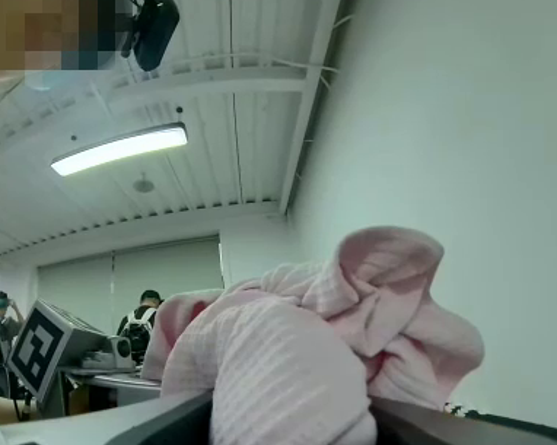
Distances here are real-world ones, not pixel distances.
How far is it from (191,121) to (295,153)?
1071mm

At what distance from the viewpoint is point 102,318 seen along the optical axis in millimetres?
2656

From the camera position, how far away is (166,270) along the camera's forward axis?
3.109 meters

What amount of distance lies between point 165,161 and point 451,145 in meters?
2.547

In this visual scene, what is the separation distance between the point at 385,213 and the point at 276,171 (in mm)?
1984

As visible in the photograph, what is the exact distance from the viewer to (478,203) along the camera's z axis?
0.597 m

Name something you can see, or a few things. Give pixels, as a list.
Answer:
- cloth [287, 391]

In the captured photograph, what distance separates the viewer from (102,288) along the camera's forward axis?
9.434 feet

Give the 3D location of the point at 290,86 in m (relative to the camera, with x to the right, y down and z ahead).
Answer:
(0.088, -1.068, 1.675)

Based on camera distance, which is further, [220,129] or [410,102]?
[220,129]

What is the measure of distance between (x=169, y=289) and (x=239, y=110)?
8.346 feet

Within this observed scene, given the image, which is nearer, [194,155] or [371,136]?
[371,136]

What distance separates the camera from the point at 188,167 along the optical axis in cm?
255.3

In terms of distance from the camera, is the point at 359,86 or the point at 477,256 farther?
the point at 359,86

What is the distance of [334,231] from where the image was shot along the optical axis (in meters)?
1.885

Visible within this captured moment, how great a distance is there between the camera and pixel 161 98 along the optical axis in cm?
153.6

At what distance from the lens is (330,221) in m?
1.983

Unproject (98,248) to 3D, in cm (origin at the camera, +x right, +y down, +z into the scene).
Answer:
(-289.5, 27.3, 300.5)
